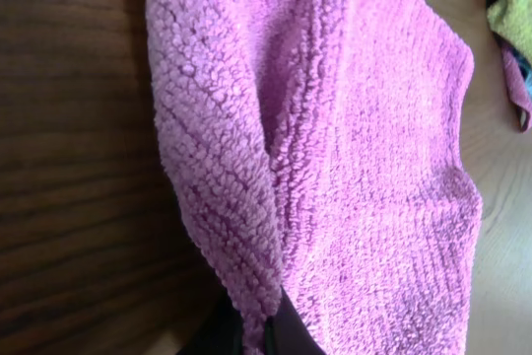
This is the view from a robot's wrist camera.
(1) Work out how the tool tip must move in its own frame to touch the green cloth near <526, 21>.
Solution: 27.1 centimeters to the right; 7.3 centimeters up; 28.0 centimeters forward
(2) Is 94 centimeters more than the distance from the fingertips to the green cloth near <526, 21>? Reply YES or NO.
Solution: YES
